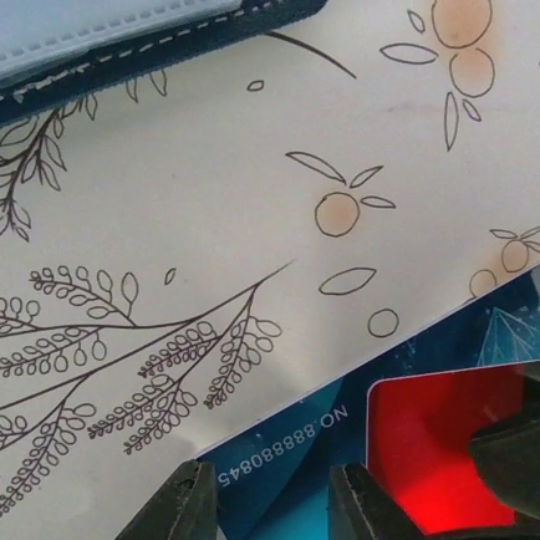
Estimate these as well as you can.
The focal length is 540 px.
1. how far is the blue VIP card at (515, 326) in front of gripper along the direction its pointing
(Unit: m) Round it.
0.03 m or so.
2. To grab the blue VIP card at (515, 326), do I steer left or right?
right
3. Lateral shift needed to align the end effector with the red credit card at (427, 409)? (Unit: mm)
Should be 31 mm right.
